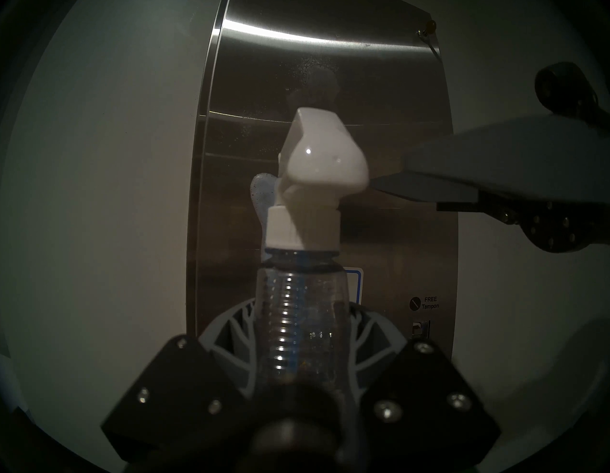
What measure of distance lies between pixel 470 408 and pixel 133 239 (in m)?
0.261

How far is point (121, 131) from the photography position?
207 mm

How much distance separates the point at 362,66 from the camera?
25.3 cm

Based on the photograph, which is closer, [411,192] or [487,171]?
[487,171]

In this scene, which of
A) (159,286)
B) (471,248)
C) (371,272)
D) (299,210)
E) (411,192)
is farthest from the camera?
(471,248)

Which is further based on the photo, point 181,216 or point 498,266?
point 498,266

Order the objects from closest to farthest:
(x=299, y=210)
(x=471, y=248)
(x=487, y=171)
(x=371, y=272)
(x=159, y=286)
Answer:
1. (x=487, y=171)
2. (x=299, y=210)
3. (x=159, y=286)
4. (x=371, y=272)
5. (x=471, y=248)

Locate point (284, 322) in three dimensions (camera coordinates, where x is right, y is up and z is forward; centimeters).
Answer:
(-0.7, -3.0, 7.9)

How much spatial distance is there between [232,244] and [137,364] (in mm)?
157

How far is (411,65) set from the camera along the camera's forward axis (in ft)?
0.896

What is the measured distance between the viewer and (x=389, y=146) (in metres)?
0.259

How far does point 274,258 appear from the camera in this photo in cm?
9.2

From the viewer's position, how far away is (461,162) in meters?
0.067

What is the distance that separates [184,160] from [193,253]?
0.091 m

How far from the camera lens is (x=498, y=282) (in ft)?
1.248

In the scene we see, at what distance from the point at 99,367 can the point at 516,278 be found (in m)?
0.659

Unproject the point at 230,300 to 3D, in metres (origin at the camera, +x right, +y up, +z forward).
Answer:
(-0.068, -0.059, 0.210)

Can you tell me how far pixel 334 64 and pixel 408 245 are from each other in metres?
0.222

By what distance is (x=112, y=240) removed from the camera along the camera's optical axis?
200mm

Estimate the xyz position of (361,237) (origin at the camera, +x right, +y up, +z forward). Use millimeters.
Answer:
(61, -1, 246)

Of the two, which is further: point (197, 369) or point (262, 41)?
point (262, 41)

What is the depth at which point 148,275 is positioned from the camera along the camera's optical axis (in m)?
0.206

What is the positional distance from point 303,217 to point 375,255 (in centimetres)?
18.2
